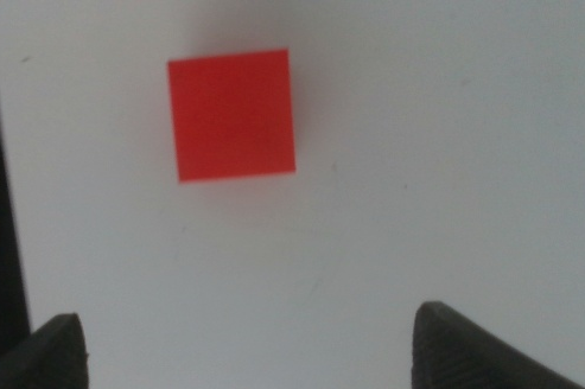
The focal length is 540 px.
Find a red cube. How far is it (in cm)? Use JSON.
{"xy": [229, 89], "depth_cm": 21.3}
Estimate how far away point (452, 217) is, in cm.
27.0
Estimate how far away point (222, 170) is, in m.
0.218
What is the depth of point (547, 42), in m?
0.257
